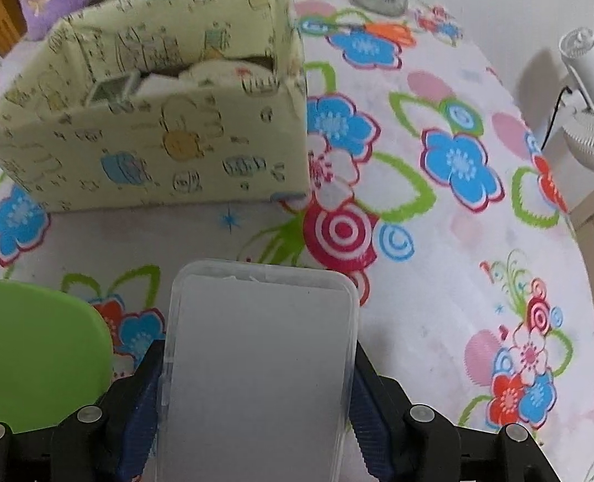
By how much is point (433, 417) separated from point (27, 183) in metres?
0.257

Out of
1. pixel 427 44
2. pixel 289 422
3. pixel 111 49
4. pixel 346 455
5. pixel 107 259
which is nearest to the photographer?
pixel 289 422

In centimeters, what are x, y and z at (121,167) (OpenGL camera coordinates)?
(-10.2, 4.5, -17.7)

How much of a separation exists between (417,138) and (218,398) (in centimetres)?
25.9

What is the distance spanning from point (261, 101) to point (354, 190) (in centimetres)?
11.3

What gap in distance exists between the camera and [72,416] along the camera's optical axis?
59 mm

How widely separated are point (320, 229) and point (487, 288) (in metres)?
0.128

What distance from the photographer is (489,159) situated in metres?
0.269

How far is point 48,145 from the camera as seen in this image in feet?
0.489

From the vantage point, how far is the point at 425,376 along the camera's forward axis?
0.187 metres

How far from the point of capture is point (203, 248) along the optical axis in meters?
0.214

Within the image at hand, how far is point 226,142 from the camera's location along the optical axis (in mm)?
168

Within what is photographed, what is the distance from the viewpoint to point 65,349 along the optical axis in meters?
0.108

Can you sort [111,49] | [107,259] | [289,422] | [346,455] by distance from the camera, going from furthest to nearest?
[111,49] > [107,259] > [346,455] > [289,422]

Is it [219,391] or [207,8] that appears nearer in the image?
[219,391]

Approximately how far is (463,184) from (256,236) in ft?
0.567

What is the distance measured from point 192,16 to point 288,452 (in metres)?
0.296

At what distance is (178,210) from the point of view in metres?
0.226

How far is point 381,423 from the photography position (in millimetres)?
71

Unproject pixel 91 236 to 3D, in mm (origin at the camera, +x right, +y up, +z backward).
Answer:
(-147, 5, -213)

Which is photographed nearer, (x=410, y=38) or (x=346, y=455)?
(x=346, y=455)

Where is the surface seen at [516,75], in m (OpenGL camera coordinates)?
(0.518, 0.383, -0.595)

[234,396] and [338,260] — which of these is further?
[338,260]
